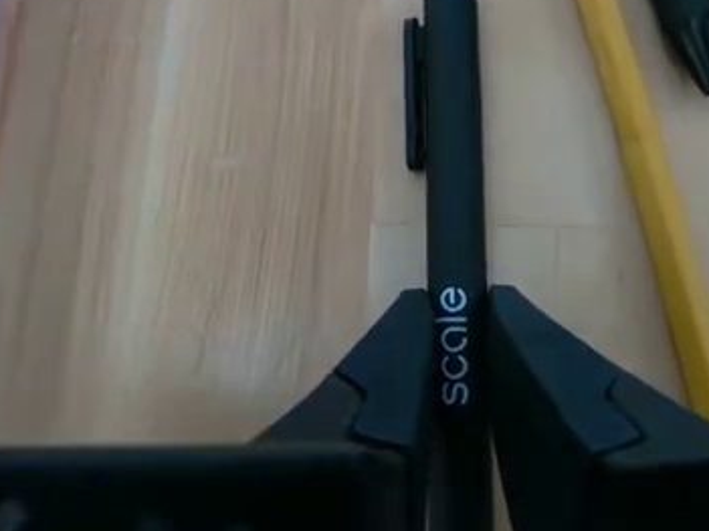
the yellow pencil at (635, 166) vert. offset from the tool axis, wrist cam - Up by 2.6 cm
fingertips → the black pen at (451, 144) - 3.1 cm
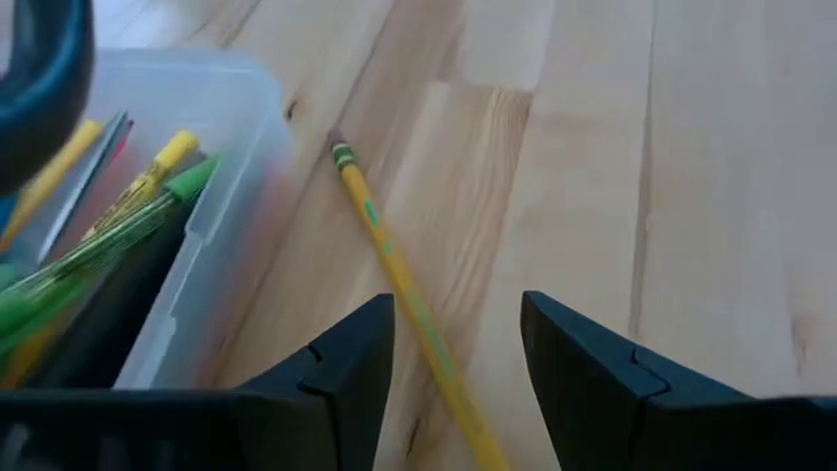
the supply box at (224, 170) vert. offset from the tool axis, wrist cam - Up by 3.0 cm
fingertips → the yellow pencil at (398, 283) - 3.8 cm
